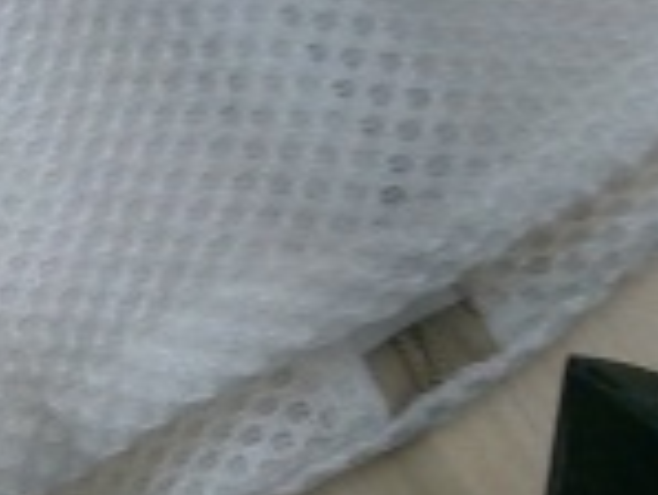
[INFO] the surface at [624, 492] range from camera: 0.08 metres
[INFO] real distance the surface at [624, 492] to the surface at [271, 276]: 0.05 metres
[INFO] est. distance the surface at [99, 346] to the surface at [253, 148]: 0.03 metres
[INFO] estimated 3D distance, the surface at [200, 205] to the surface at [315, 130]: 0.02 metres
